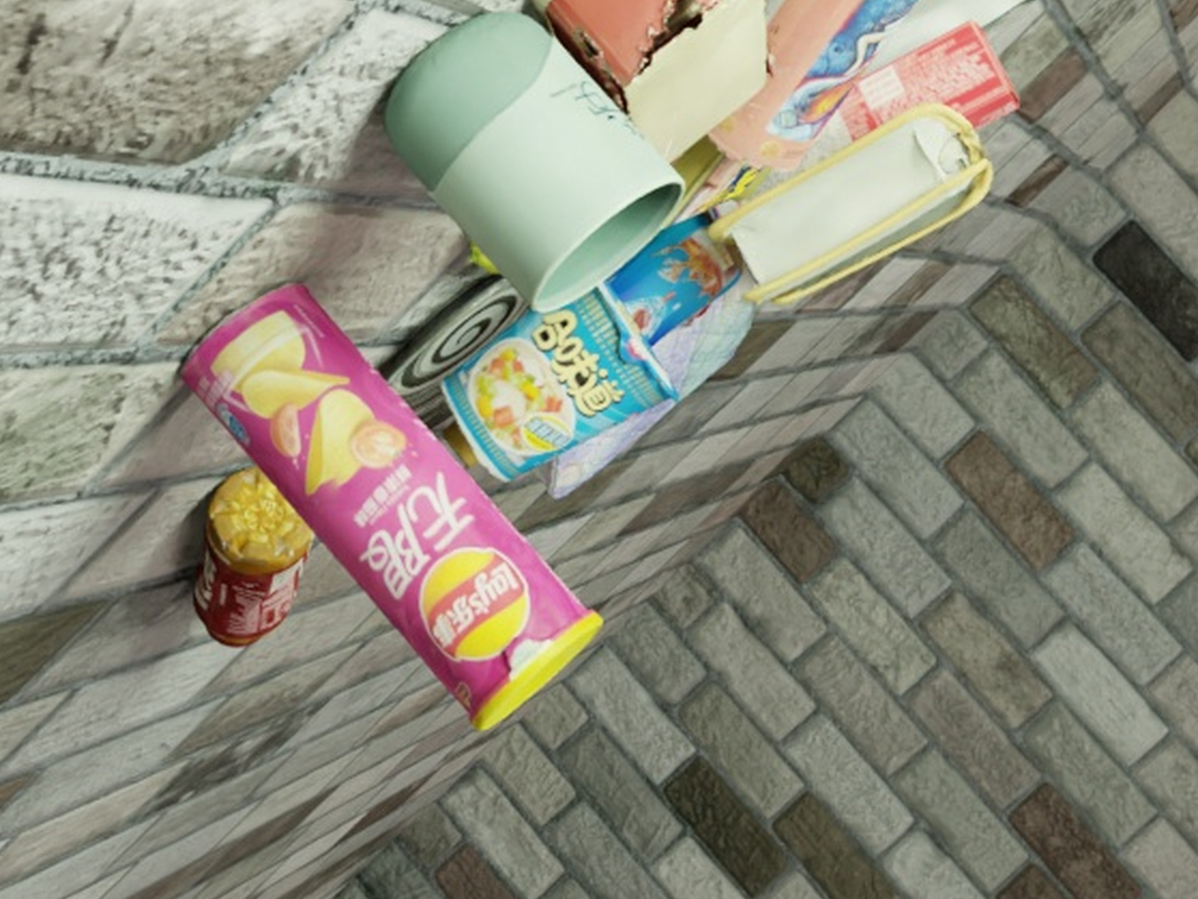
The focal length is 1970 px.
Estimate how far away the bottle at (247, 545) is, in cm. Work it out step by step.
Edges: (258, 468), (232, 647)
Physical span ≈ 10.3 cm
Apparent span = √((258 − 232)² + (647 − 468)²) = 181 px
Distance from the camera = focal length × physical span / apparent span = 1970 × 10.3 / 181 = 112.1 cm
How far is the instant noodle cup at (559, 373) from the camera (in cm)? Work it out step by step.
Edges: (457, 429), (642, 337)
Physical span ≈ 11.8 cm
Apparent span = √((642 − 457)² + (429 − 337)²) = 207 px
Distance from the camera = focal length × physical span / apparent span = 1970 × 11.8 / 207 = 112.3 cm
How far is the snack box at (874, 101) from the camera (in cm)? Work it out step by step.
Edges: (709, 199), (1001, 66)
Physical span ≈ 20.6 cm
Apparent span = √((1001 − 709)² + (199 − 66)²) = 321 px
Distance from the camera = focal length × physical span / apparent span = 1970 × 20.6 / 321 = 126.4 cm
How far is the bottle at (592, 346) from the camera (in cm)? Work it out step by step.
Edges: (464, 438), (740, 270)
Physical span ≈ 20.8 cm
Apparent span = √((740 − 464)² + (438 − 270)²) = 323 px
Distance from the camera = focal length × physical span / apparent span = 1970 × 20.8 / 323 = 126.9 cm
